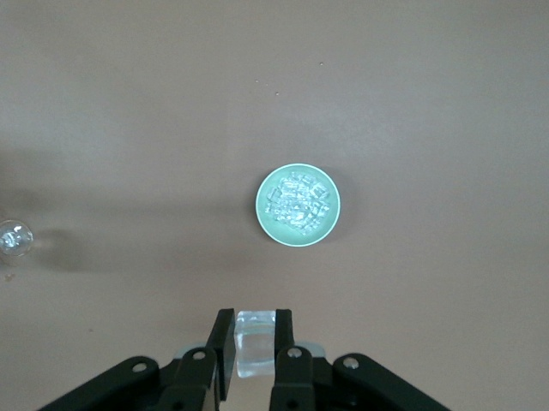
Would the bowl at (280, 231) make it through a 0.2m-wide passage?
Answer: yes
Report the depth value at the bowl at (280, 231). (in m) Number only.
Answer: 0.564
